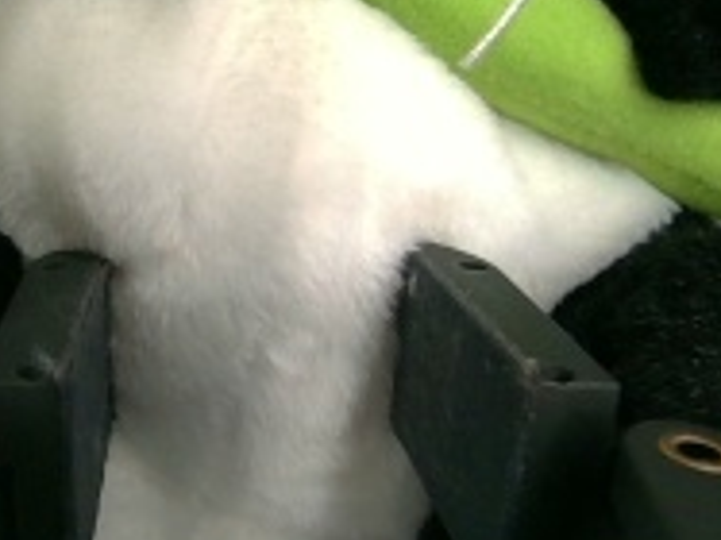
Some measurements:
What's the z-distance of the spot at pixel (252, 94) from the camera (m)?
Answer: Roughly 0.112 m from the viewpoint.
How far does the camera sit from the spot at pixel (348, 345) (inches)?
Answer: Looks like 3.9 in.
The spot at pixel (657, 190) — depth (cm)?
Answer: Depth: 13.3 cm.
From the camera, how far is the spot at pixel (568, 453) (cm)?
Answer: I'd estimate 7.4 cm.
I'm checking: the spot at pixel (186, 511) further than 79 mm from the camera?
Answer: Yes.
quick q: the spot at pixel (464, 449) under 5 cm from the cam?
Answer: No.
